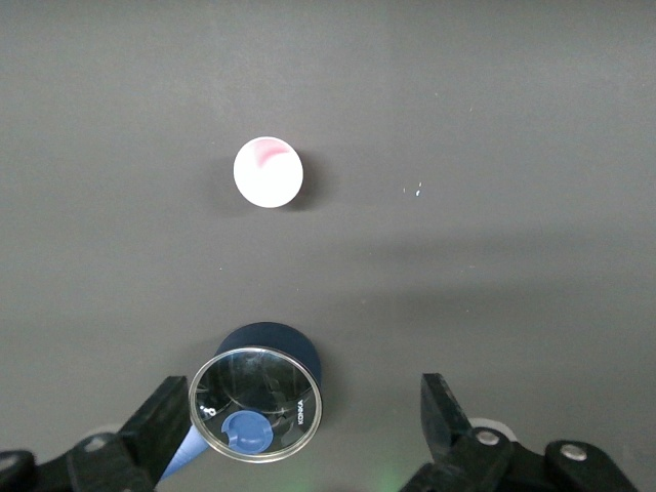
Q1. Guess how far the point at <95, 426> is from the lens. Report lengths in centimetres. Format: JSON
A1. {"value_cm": 61.9}

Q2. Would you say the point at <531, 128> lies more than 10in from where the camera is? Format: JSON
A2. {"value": true}

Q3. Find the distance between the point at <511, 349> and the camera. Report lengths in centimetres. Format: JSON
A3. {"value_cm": 57.3}

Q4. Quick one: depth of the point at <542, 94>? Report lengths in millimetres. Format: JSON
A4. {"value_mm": 482}

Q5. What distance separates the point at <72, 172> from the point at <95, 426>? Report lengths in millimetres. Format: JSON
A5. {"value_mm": 394}

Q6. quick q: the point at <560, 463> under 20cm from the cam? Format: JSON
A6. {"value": true}

